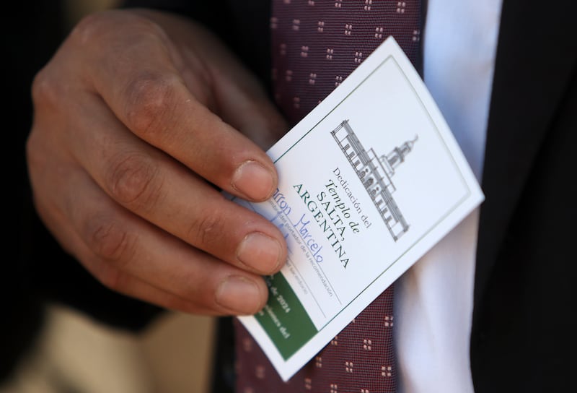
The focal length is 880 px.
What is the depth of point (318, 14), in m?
0.304
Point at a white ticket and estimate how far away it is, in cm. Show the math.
Position in the image: (355, 202)
Endpoints: (278, 370), (416, 72)
Apparent size = sqrt((416 - 278)^2 + (370 - 72)^2) = 328 px
Real size: about 10.5 cm
Distance = focal length * real size / apparent size = 880 * 10.5 / 328 = 28.2 cm
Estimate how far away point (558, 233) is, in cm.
26.9
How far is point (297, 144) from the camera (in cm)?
29.1
